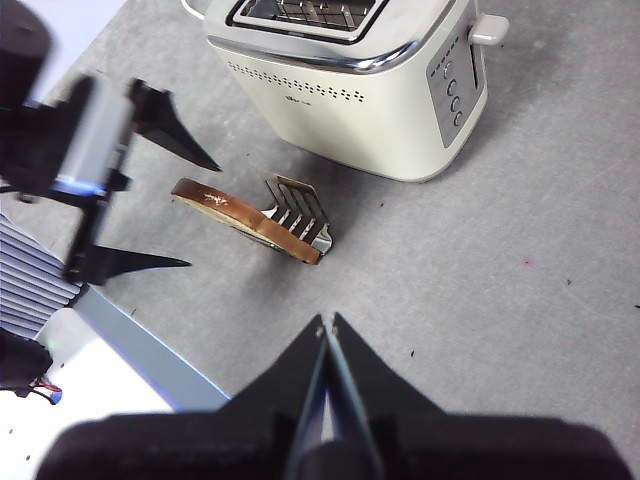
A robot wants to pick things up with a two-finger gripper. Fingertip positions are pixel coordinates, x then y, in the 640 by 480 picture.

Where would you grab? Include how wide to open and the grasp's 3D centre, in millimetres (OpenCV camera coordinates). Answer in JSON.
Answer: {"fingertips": [[218, 233], [232, 189]], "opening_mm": 44, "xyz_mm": [-90, -24, 396]}

